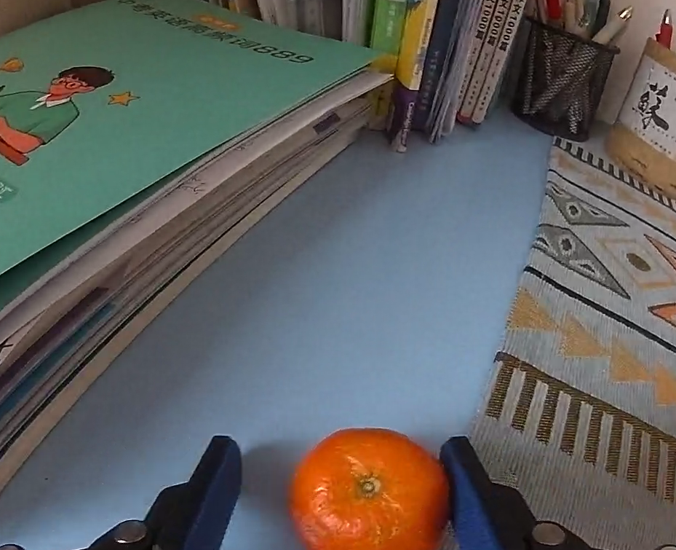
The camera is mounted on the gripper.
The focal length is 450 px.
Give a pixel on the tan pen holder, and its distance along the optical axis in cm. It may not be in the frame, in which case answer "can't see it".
(673,125), 27 centimetres
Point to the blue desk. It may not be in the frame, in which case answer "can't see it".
(342,296)
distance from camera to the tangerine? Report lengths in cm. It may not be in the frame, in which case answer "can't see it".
9 centimetres
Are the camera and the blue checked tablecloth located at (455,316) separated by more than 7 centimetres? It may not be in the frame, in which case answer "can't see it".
can't see it
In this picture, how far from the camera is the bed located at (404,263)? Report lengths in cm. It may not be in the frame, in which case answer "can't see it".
can't see it
